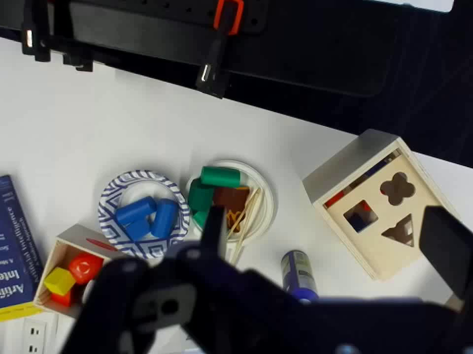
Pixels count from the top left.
the wooden shape box seen at (381, 217) z distance from camera (cm)	50
object width the wooden shape box seen at (381, 217) (cm)	14
